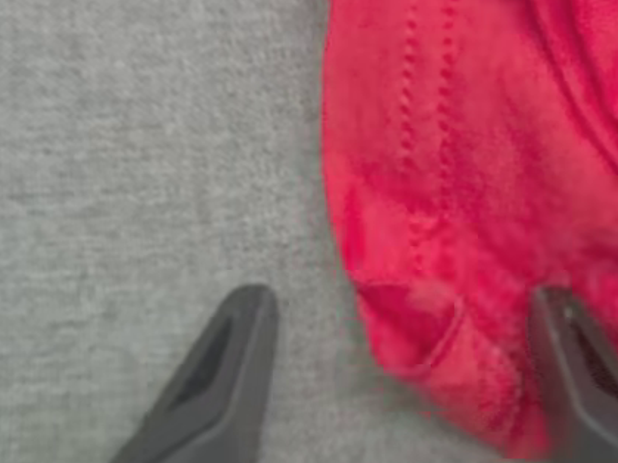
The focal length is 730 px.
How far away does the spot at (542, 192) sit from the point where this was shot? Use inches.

3.7 inches.

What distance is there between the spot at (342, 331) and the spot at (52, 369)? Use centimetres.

3.6 centimetres.

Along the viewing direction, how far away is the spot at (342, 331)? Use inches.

3.7 inches.

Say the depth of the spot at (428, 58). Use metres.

0.099 metres.

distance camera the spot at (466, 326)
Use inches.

3.5 inches.

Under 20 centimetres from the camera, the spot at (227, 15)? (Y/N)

Y.

